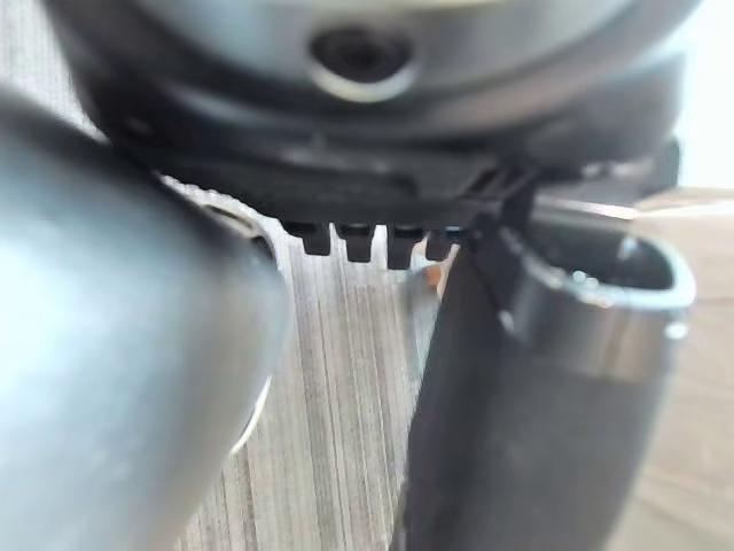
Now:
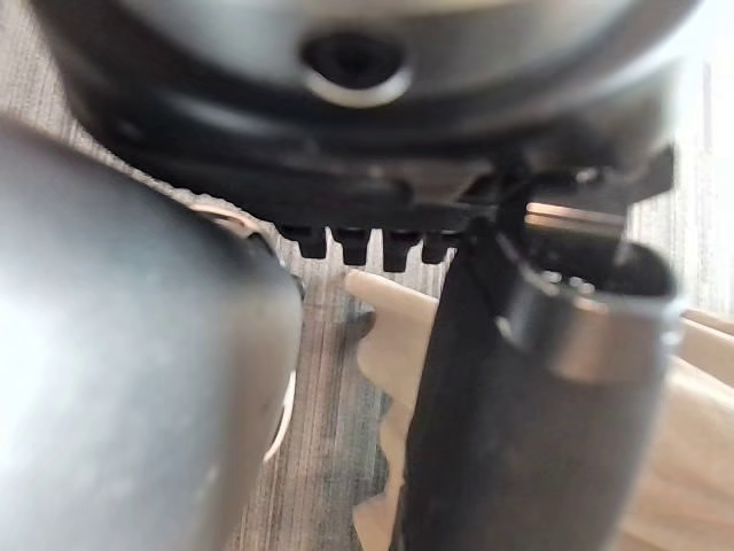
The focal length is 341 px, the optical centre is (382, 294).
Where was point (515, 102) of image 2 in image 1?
moved
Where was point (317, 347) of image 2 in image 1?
[406, 301]
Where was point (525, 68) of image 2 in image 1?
moved
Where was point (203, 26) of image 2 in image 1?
moved
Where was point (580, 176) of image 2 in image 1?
moved
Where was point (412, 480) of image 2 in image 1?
on the gripper
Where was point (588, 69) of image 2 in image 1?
moved
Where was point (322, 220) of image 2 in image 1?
on the gripper
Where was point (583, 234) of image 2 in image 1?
moved
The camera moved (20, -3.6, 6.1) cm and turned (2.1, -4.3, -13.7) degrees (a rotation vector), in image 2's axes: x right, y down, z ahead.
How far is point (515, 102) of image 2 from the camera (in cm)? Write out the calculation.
In image 1: it moved, so can't triangulate
Estimated depth ≈ 4.4 cm
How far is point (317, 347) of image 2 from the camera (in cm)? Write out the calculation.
In image 1: (406, 301)
Lens distortion: small
Without the rotation = (406, 301) rotated by (-2.1, 4.3, 13.7) degrees = (428, 322)
Parallax in x = 428 - 317 = 111 px
Pixels from centre = 428 - 382 = 46 px
Depth = (focal length × move right - pixels from centre × move ahead) / parallax = (341 × 20 - 46 × 6.1) / 111 = (6820 - 280.6) / 111 = 6539.4 / 111 = 58.9 cm
